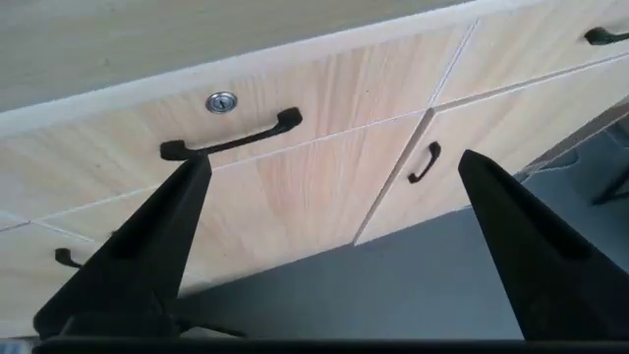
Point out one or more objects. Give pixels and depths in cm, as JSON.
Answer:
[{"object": "keyhole lock", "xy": [220, 101], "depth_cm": 25.1}, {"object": "black handle", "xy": [234, 144], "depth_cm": 29.4}]

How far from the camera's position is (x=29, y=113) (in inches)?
8.03

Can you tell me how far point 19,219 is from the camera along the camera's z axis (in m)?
0.296

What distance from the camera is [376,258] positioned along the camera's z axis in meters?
1.100

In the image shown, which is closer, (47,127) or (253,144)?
(47,127)

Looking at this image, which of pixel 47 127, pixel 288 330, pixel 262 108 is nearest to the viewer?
pixel 47 127

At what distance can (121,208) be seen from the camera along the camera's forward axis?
342 mm

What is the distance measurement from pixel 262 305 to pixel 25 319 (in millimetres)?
575

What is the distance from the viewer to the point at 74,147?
23.9 centimetres

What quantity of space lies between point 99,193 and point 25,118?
0.367 feet

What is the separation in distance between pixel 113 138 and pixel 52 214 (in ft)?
0.439

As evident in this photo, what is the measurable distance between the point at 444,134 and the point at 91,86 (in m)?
0.443

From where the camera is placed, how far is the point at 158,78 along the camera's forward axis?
0.216 meters

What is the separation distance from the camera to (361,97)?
0.318m

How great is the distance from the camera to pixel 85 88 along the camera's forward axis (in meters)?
0.209

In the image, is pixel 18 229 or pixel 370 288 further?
pixel 370 288

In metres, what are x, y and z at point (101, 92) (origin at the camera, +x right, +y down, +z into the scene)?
(-0.139, -0.055, 0.211)

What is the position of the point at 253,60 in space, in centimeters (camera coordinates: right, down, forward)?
(-4.2, -8.3, 22.8)
